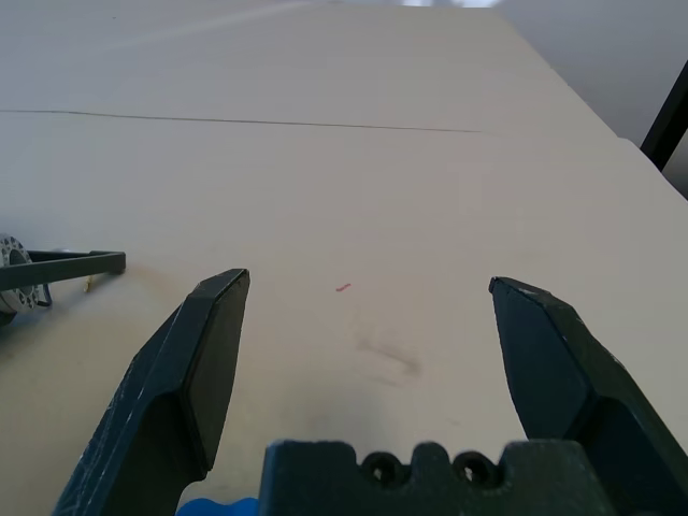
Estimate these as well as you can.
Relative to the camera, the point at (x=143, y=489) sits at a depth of 6.8 centimeters.
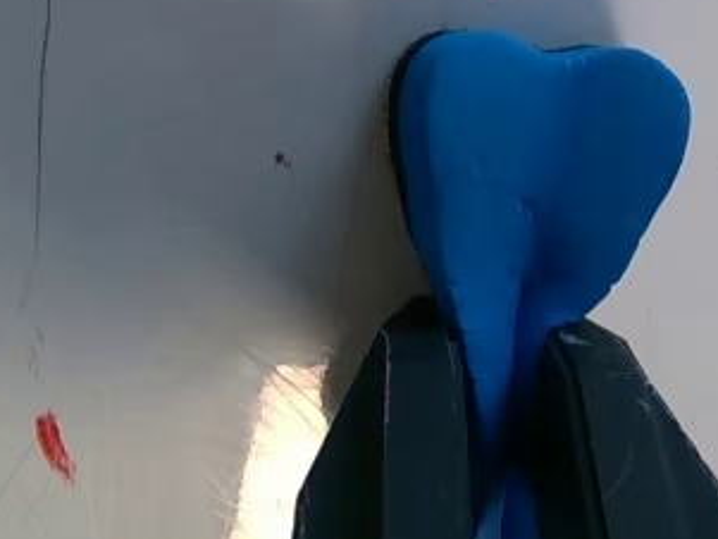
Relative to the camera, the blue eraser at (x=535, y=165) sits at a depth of 11.4 centimeters.
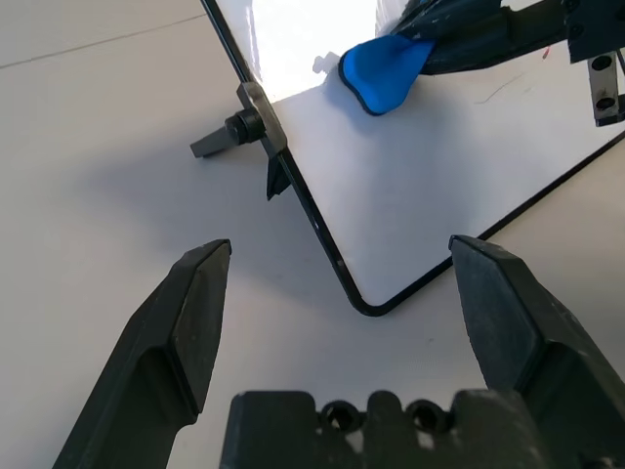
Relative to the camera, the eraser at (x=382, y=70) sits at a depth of 9.6 centimeters.
